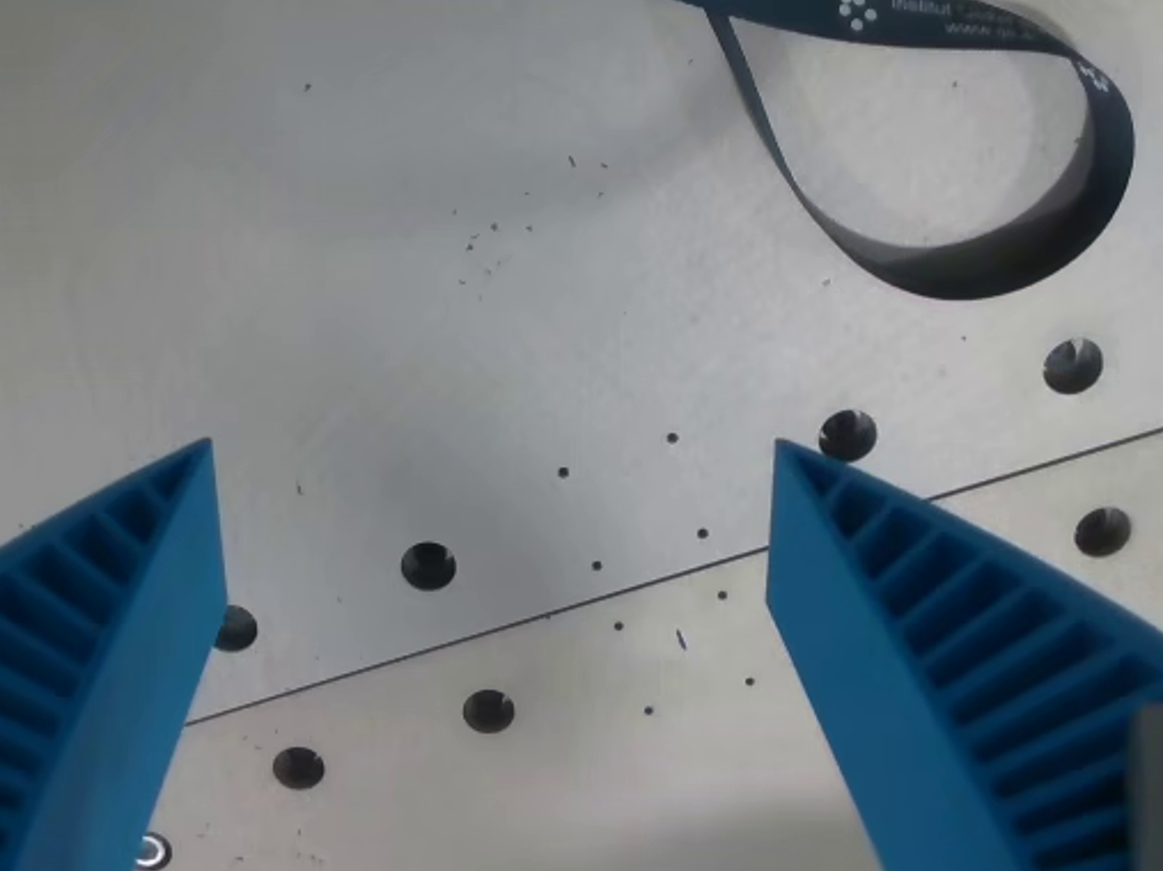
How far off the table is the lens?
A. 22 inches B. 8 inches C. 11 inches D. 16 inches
D.
